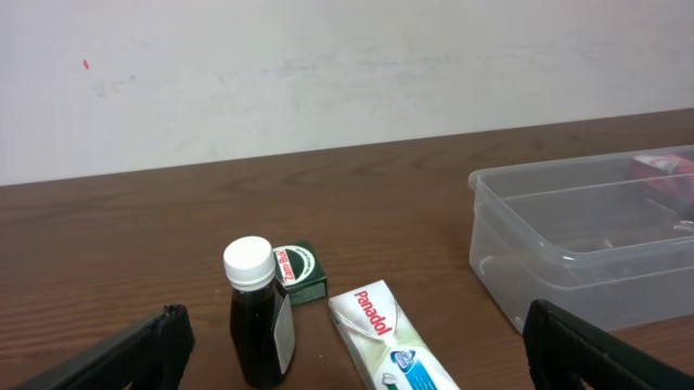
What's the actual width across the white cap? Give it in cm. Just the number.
3
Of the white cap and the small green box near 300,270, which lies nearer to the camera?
white cap
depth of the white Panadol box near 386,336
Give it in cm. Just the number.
25
